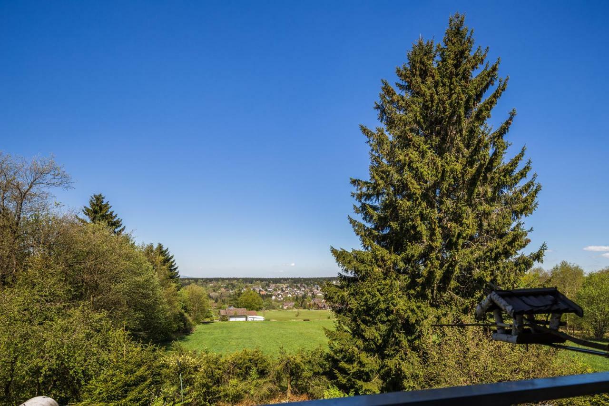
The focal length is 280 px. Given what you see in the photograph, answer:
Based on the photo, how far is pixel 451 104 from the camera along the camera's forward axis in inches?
375

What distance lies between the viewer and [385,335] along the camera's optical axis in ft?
30.7

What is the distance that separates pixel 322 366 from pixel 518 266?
7.90 meters

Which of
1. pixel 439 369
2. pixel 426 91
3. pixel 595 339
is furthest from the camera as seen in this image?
pixel 595 339

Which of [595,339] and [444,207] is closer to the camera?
[444,207]

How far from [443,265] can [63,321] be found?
13.6 metres

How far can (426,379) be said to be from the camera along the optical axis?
8812 mm

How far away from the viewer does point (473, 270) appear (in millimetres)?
8914

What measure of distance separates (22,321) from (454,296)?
48.3 feet

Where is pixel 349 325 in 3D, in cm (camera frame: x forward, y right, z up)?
(1020, 163, -445)

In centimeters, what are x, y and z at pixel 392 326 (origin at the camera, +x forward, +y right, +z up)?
(910, 285, -398)

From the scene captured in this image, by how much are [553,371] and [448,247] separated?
3.88 metres

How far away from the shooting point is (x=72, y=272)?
13.8m

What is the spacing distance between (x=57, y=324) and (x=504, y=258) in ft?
50.4

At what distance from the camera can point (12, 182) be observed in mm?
12586

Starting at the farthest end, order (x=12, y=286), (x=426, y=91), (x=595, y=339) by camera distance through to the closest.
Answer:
(x=595, y=339), (x=12, y=286), (x=426, y=91)

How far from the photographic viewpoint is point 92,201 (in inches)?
991

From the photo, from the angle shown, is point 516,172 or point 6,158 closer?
point 516,172

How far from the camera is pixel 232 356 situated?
1445 cm

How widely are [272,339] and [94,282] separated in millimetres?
23052

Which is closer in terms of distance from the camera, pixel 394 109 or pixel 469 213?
pixel 469 213

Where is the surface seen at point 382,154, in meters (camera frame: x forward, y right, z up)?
(11.14, 3.08, 1.92)

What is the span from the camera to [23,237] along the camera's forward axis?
41.4 feet
